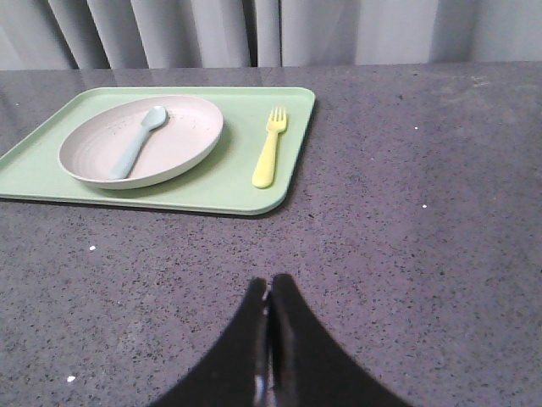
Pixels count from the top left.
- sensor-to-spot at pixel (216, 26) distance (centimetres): 68
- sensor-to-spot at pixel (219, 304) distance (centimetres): 33
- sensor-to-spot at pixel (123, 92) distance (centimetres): 66
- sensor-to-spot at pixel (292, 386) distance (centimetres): 7
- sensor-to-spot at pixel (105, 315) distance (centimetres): 34
